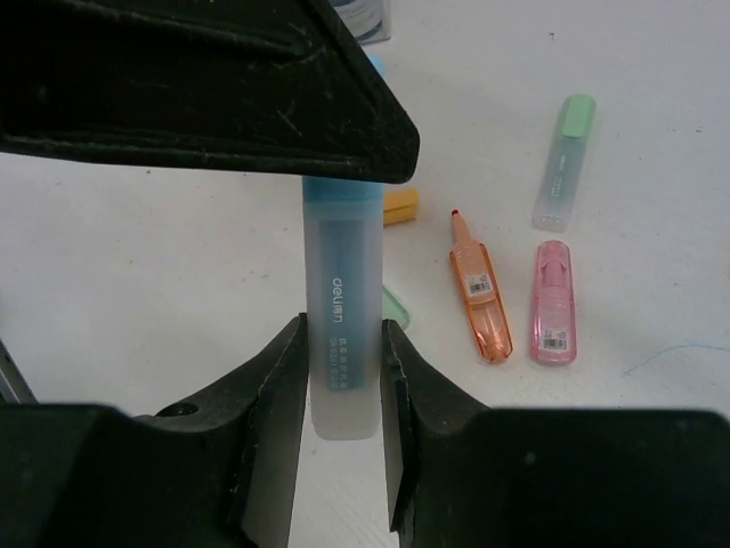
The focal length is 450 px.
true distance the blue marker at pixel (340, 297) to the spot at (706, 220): 288 mm
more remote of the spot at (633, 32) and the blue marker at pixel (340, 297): The spot at (633, 32)
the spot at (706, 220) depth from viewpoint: 293 mm
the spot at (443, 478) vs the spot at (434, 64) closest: The spot at (443, 478)
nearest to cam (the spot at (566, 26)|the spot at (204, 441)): The spot at (204, 441)
